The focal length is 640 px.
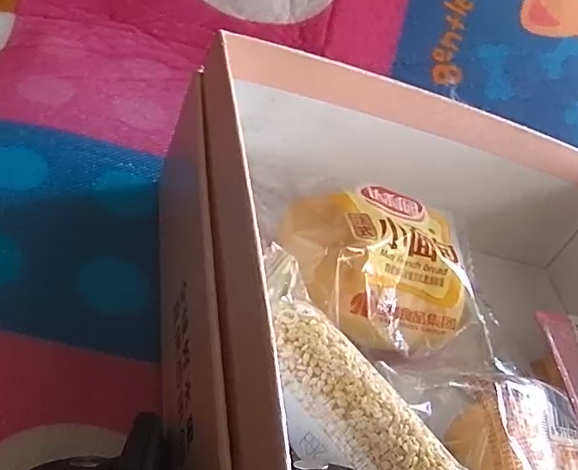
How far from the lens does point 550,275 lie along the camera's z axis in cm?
28.0

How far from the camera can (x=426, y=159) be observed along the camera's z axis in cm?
23.7

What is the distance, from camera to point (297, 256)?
19.1cm

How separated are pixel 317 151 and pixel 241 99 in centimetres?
3.4

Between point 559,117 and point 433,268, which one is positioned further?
point 559,117

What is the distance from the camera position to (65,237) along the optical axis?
0.19m

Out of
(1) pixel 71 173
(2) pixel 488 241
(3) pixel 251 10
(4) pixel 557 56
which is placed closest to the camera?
(1) pixel 71 173

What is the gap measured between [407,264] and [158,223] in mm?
81

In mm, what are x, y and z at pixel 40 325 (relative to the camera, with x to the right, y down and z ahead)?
(-67, 24, 164)

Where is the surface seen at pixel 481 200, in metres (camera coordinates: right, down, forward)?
(0.078, -0.015, 0.253)

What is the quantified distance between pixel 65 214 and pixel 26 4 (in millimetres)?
149

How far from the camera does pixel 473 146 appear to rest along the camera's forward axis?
24.0 centimetres

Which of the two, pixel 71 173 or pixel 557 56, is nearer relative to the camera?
pixel 71 173

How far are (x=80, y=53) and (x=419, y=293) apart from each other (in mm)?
186

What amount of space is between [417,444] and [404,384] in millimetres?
35

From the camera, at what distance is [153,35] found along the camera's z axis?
30.5cm

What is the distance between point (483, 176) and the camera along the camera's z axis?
0.811 feet

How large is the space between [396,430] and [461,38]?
0.873ft

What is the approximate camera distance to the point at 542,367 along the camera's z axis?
0.739ft

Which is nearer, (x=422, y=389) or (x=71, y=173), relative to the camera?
(x=422, y=389)

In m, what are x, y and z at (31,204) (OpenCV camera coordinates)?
(-0.083, -0.011, 0.197)

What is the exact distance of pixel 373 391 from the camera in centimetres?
14.8

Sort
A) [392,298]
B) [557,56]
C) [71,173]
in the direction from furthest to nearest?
[557,56] → [71,173] → [392,298]
